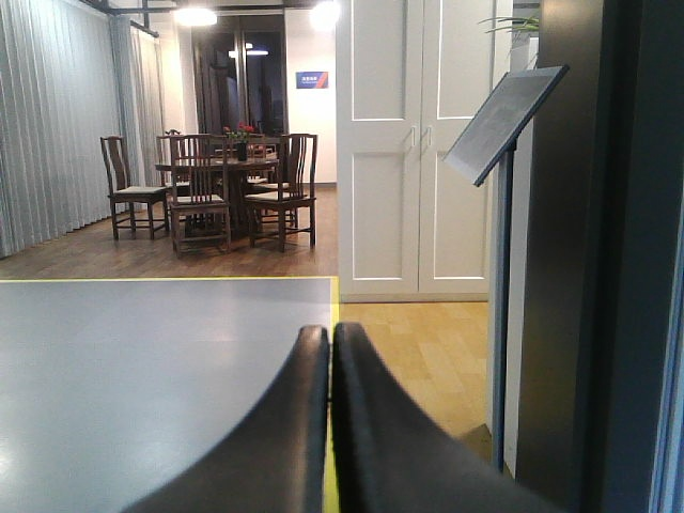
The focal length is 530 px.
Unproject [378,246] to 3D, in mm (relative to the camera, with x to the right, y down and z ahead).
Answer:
(306, 99, 3285)

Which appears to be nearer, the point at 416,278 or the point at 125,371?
the point at 125,371

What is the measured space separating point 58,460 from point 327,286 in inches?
80.70

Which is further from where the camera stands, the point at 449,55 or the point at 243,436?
the point at 449,55

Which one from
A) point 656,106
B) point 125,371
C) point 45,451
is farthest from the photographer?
point 125,371

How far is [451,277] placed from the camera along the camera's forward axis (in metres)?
3.265

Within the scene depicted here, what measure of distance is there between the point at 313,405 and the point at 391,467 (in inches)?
0.79

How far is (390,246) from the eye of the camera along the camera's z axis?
3.277 meters

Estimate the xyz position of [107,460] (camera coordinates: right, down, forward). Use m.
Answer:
(-0.730, 0.756, 1.752)

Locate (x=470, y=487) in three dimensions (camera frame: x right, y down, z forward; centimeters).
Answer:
(1.6, 3.0, 6.2)

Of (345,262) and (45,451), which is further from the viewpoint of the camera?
(345,262)

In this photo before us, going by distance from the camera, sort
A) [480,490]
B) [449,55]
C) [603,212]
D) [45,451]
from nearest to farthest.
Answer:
[480,490] < [603,212] < [45,451] < [449,55]

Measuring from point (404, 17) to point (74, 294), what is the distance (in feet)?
9.084

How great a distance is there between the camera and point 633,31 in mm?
384

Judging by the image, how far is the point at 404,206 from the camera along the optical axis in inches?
126.81

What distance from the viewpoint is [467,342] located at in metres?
2.646

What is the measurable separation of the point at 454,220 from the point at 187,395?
1.842m

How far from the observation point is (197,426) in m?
1.931

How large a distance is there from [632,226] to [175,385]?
216.3 centimetres

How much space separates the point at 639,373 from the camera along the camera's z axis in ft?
1.323

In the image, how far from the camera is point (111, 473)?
1.678 metres

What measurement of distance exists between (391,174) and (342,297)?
83.7cm

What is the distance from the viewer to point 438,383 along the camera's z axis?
2.250 metres
